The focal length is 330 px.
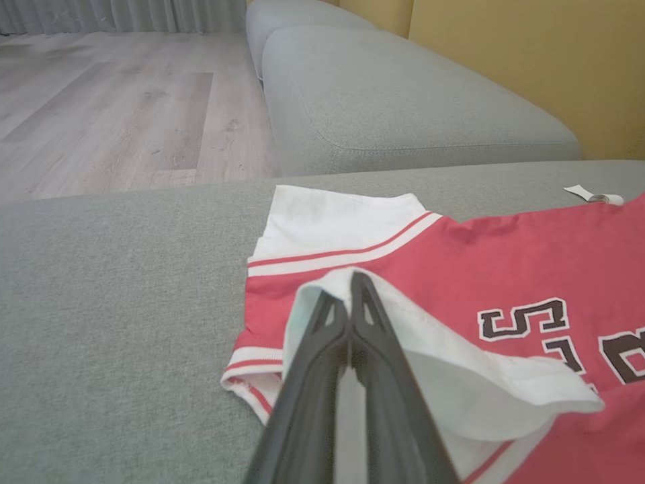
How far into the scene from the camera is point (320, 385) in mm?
65

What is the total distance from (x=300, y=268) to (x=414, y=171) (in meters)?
0.236

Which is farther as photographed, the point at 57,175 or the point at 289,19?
the point at 289,19

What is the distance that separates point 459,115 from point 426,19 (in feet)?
2.994

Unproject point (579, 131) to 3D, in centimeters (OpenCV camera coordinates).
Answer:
(54.9, -23.8, 65.9)

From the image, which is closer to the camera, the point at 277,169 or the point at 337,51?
the point at 337,51

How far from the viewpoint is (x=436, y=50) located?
1188 millimetres

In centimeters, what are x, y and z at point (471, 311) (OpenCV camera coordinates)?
(9.6, 4.5, 20.2)

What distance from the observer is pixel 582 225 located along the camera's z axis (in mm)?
280

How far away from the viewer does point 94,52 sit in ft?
7.714

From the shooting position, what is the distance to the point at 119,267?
242 mm

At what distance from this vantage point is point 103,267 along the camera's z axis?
0.791ft

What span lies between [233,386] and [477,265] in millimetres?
184

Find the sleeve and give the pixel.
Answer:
[454,364]

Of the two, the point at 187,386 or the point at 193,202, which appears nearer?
the point at 187,386

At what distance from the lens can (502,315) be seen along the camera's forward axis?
0.200 m

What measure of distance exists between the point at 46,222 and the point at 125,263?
0.380 ft

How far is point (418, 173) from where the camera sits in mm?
387
